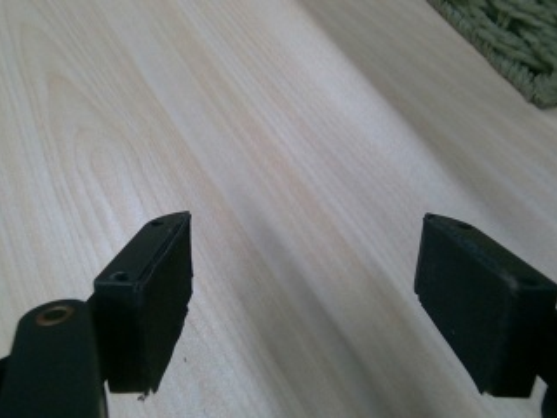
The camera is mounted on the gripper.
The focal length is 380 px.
Operator: For this image, is the spot at (289, 396) less than 60 millimeters away from the camera? (yes/no)
Robot: no
Operator: Quick sanity check: the spot at (288, 260) more than 80 millimeters out from the camera? (yes/no)
Robot: yes
Operator: Depth to the basket at (547, 51), please.
Robot: 126 millimeters
Operator: I need to know if the spot at (7, 187) is closer than 70 millimeters to the camera. (yes/no)
Robot: no
Operator: Which one's nearer, the spot at (188, 331) or the spot at (167, 338)?
Robot: the spot at (167, 338)
Operator: How far from the camera would you say the spot at (476, 98) is?
Robot: 145 millimeters
Operator: I want to know how far the spot at (460, 26) is from the camera.
Robot: 153 millimeters
